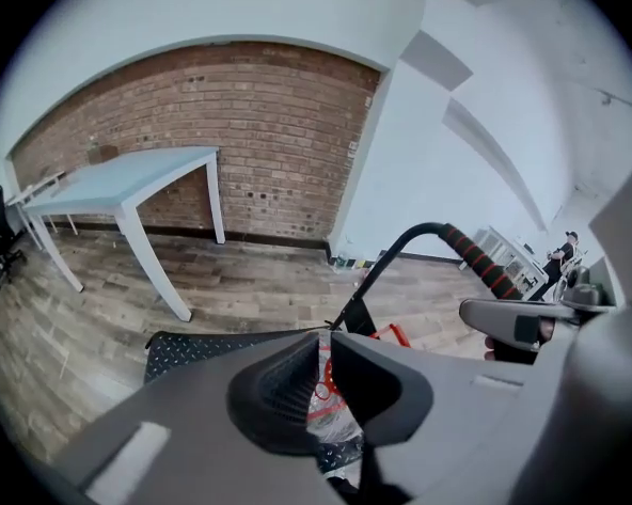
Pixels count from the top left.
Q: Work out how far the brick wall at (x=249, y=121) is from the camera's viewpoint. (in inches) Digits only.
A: 30.9
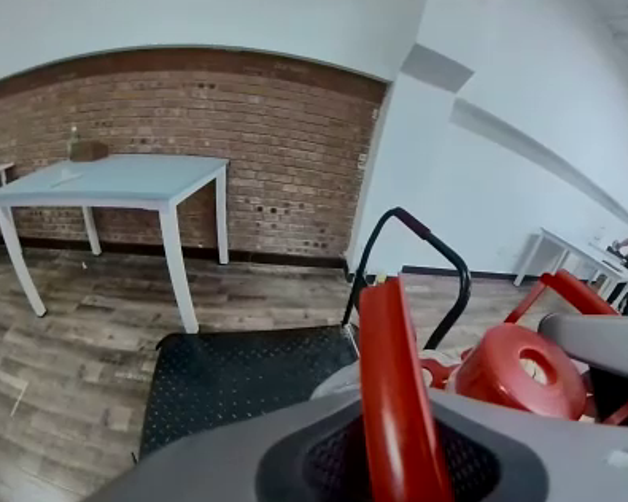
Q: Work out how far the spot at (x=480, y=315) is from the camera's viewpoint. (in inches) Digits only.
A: 60.9
